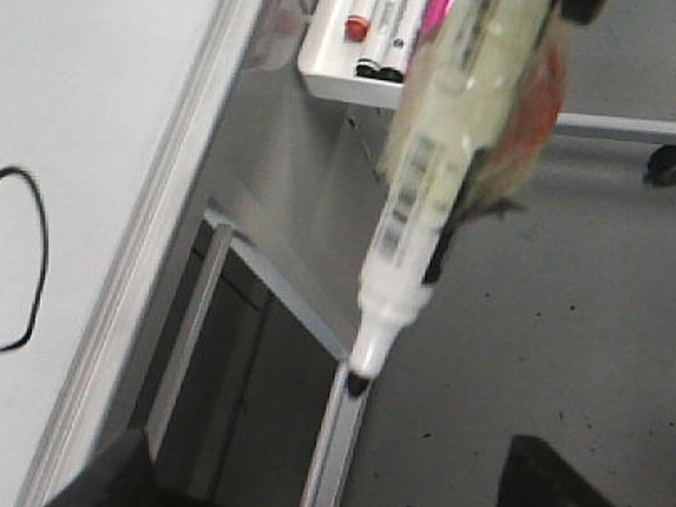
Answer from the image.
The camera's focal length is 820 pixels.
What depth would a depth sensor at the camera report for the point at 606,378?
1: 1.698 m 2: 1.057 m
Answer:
2
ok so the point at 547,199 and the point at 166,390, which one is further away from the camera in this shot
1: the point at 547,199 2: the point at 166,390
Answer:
1
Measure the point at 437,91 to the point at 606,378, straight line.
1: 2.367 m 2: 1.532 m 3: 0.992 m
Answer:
3
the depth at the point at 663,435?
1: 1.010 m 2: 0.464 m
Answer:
1
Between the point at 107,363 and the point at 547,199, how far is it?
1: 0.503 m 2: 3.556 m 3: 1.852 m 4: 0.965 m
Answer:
4
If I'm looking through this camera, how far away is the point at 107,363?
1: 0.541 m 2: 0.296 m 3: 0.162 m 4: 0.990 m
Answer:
2
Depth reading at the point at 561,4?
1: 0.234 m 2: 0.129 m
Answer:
2
